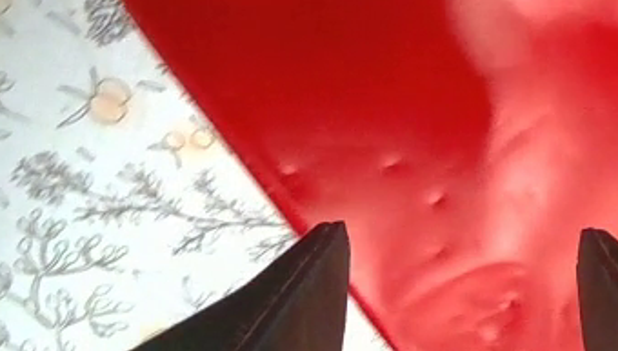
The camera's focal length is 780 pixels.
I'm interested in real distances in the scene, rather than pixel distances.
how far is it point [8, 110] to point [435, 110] about 14.5 centimetres
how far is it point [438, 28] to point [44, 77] about 13.7 centimetres
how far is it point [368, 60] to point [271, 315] about 9.6 centimetres
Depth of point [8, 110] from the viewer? about 26.7 centimetres
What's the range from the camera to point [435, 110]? about 18.9 centimetres
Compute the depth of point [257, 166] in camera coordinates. about 19.8 centimetres
